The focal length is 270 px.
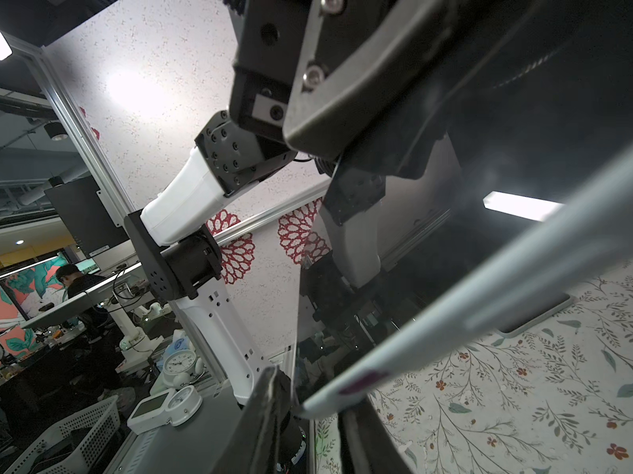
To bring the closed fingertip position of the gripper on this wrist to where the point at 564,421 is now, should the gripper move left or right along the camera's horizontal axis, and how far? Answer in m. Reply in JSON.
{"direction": "right", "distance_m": 0.332}

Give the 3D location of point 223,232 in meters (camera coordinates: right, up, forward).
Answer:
(-0.250, 0.012, 0.708)

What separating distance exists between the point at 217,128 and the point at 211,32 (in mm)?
579

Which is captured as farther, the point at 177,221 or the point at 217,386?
the point at 217,386

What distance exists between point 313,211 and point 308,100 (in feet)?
2.08

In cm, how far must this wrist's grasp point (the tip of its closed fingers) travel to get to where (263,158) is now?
15.2

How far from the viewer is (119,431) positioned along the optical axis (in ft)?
3.38

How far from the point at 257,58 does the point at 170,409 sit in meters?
0.85

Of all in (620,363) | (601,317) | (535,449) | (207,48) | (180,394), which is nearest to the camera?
(535,449)

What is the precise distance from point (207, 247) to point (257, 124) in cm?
32.7

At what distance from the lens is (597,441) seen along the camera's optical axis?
335mm

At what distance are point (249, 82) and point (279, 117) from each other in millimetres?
17

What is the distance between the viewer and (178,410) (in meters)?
0.69

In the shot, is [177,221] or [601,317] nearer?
[177,221]

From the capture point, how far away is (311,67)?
0.08 meters

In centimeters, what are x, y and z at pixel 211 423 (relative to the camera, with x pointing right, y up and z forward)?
(-25.7, -42.8, 65.3)

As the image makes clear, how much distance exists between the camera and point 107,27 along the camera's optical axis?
60.4cm

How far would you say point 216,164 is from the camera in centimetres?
22.4

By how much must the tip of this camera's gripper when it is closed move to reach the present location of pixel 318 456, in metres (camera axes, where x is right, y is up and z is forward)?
(0.006, -0.307, 0.372)

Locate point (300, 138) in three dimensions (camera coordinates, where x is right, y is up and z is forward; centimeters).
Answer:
(-0.5, 3.1, 8.9)

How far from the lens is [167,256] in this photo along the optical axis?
0.36 meters

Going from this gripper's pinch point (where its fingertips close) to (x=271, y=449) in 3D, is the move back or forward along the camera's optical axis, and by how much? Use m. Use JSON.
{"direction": "back", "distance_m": 0.024}

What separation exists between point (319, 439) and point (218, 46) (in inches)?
32.30

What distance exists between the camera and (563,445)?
0.34 meters

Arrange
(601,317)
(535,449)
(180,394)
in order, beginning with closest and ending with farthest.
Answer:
1. (535,449)
2. (601,317)
3. (180,394)

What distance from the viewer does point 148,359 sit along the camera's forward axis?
3.749 feet

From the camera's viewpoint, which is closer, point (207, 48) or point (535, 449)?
point (535, 449)
